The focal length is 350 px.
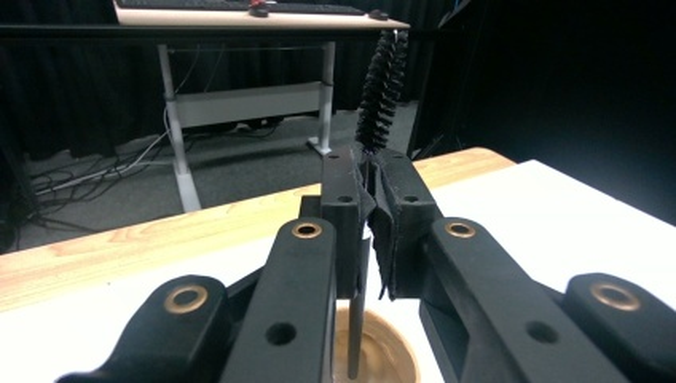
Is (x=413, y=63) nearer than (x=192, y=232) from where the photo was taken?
No

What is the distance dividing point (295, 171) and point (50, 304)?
1.53 metres

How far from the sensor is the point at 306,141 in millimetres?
2105

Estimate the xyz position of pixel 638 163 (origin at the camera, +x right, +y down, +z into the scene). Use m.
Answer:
(0.746, -0.070, 0.851)

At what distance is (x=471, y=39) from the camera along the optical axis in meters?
1.26

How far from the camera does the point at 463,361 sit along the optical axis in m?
0.07

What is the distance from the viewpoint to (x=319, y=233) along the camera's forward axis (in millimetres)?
75

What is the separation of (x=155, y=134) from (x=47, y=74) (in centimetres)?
51.5

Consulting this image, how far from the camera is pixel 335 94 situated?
7.918 feet

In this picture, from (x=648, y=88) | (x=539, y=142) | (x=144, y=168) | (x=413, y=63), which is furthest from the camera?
(x=413, y=63)

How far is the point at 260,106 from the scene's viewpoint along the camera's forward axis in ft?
5.61

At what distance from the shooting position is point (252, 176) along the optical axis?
1709 mm

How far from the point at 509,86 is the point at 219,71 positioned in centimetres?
135.0

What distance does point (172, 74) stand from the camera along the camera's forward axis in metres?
1.64

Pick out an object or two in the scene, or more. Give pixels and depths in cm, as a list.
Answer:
- brush (380, 82): 10.9 cm
- cup (383, 359): 18.8 cm

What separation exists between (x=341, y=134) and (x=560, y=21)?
139.5 centimetres

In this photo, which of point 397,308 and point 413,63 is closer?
point 397,308

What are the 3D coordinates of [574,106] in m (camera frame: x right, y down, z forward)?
(0.680, -0.246, 0.986)
